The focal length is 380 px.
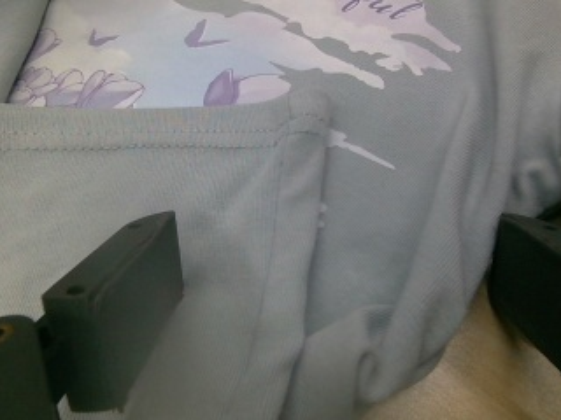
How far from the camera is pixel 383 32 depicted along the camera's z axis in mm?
145

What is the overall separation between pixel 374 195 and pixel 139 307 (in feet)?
0.23

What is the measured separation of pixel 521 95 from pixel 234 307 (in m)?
0.10

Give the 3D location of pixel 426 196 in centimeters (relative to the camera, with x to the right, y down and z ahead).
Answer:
(4.3, -0.4, 10.9)

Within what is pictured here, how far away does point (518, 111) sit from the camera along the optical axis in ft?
0.35

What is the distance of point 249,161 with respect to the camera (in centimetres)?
11.7

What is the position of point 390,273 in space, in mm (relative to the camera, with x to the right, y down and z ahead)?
(29, 17, 98)

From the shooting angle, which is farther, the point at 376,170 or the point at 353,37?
the point at 353,37

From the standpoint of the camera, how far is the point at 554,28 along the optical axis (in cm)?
12.1

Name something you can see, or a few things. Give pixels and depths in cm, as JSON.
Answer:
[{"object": "shirt", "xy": [421, 132], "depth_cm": 12.1}]

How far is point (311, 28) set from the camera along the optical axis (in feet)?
0.49

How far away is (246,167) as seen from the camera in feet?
0.38

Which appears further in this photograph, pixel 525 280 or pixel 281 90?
pixel 281 90

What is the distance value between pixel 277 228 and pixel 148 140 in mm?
52

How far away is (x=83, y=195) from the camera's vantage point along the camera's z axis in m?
0.10

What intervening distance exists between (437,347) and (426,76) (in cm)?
9.5

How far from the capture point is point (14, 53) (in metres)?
0.14

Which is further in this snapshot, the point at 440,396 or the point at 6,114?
the point at 6,114
